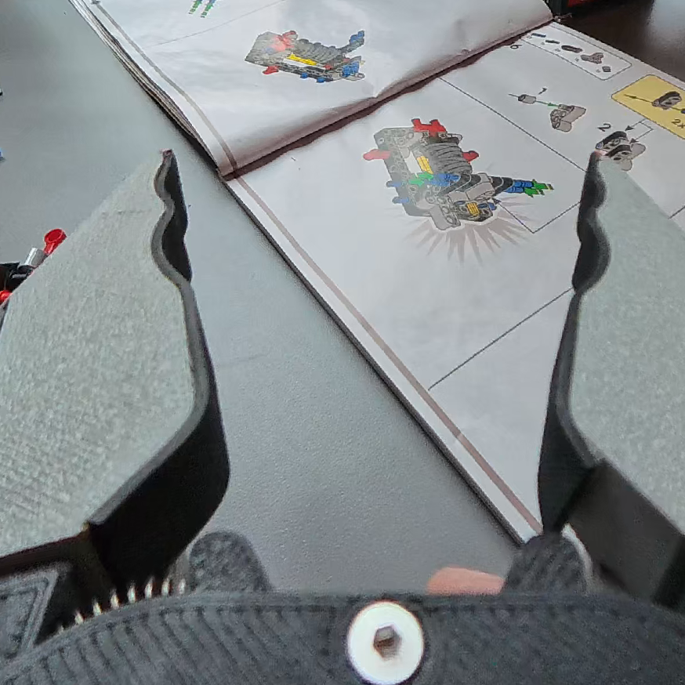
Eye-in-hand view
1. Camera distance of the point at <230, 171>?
0.259 m
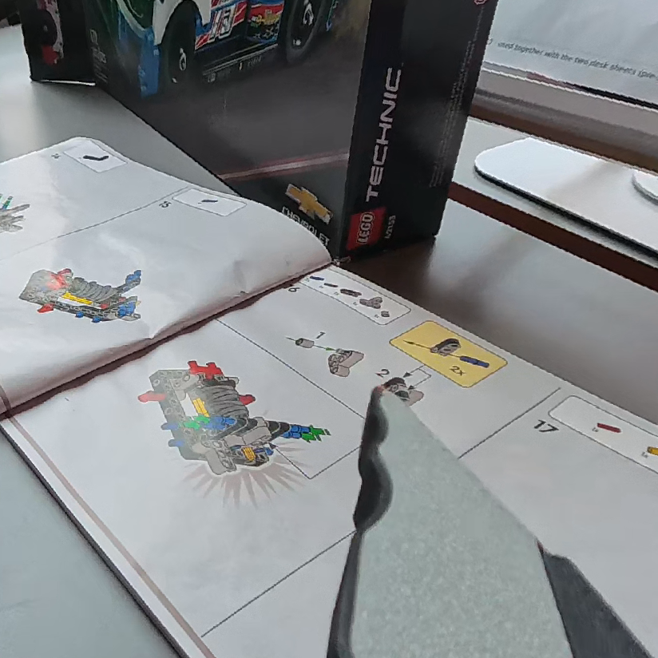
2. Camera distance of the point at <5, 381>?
0.241 m
